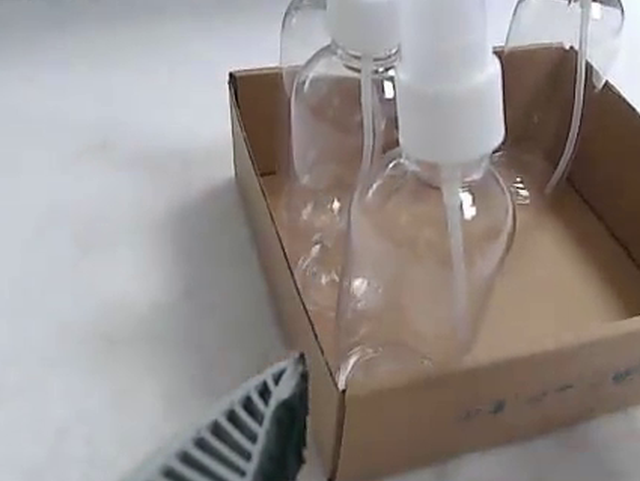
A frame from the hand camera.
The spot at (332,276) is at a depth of 263 mm.
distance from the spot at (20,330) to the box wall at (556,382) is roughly 177 mm
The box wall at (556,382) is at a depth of 194 mm.
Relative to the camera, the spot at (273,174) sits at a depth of 307 mm.
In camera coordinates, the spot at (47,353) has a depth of 233 mm.
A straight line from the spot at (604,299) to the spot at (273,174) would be 150 mm long.
